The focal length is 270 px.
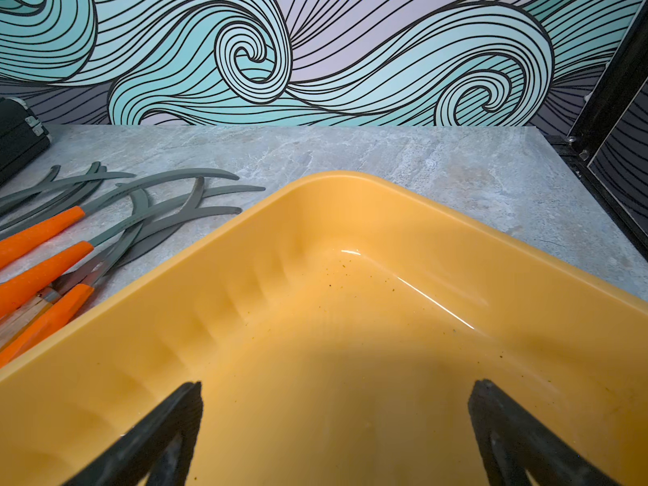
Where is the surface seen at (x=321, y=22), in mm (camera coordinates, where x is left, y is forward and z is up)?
(2, 351, 267)

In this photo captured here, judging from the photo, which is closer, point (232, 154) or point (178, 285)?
point (178, 285)

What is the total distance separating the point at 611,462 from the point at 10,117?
0.649m

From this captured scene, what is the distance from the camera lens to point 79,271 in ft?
0.827

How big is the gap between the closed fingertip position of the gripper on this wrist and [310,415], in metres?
0.077

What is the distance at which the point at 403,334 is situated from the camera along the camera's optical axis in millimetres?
187

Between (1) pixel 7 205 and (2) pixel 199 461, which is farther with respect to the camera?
(1) pixel 7 205

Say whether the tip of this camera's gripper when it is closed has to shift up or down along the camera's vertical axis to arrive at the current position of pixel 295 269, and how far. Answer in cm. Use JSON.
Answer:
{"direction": "up", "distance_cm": 3.0}

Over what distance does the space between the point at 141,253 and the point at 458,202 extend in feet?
1.053

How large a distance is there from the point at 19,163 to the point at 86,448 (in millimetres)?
406

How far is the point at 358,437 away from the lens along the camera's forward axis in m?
0.152

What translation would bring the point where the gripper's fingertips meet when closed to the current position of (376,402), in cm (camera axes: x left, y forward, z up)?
(-2.8, 6.6, -3.9)

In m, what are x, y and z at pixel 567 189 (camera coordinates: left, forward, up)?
(-0.268, 0.292, 0.055)

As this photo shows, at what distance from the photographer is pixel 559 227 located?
0.839 feet

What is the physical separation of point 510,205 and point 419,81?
0.684ft

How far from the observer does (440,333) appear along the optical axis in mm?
187

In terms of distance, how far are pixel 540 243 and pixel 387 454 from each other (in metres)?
0.218

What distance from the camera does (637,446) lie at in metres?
0.130

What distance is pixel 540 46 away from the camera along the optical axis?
33.2cm

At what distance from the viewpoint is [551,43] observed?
329 millimetres

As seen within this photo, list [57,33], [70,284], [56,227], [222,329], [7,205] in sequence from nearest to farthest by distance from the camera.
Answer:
[222,329], [70,284], [56,227], [7,205], [57,33]

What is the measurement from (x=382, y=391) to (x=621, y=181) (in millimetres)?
356

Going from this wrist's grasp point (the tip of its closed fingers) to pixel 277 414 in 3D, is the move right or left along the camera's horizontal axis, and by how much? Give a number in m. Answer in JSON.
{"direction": "left", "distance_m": 0.030}

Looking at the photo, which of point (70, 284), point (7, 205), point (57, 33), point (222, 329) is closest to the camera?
point (222, 329)

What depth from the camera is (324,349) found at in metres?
0.181

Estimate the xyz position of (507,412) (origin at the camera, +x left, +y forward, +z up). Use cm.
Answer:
(-5.1, 7.5, -4.4)

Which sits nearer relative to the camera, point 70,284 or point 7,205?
point 70,284
